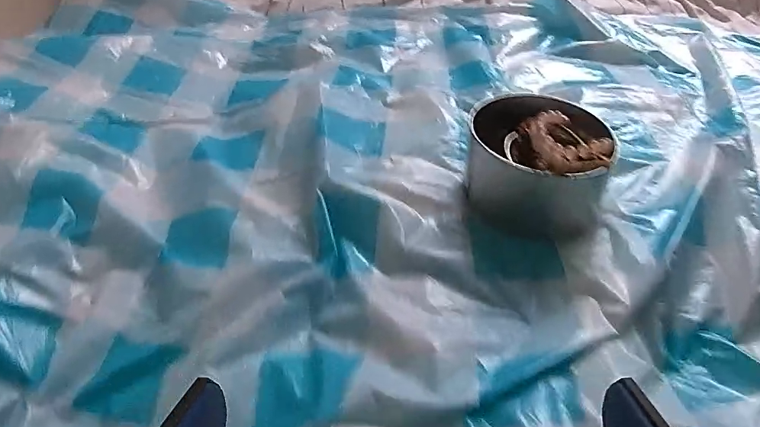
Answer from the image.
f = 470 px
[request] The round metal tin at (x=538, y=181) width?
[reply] I'd put it at 8.4 cm.
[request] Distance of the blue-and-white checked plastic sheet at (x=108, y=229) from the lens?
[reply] 26.1 cm from the camera.
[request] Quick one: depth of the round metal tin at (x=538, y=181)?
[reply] Somewhere near 25.2 cm.
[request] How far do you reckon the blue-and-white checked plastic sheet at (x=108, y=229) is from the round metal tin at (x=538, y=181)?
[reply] Close to 26.8 cm.
